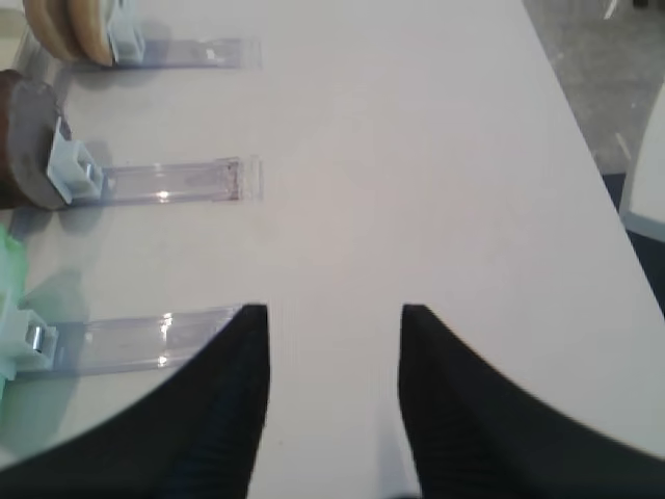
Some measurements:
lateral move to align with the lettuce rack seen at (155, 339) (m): left: 0.11
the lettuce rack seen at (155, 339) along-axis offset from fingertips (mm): 171
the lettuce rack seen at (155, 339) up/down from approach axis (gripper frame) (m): down: 0.11
